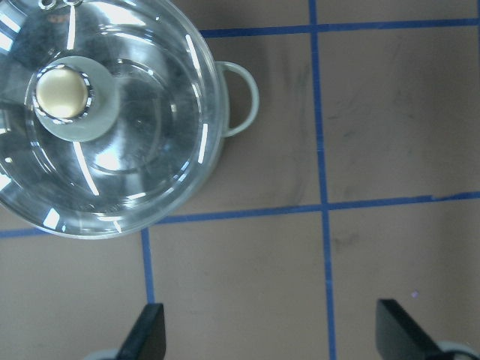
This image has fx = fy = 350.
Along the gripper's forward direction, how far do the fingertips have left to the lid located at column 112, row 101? Approximately 18 centimeters
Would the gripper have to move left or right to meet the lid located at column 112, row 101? Left
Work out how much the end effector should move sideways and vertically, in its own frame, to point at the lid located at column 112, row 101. Left: 13 centimeters, then up: 12 centimeters
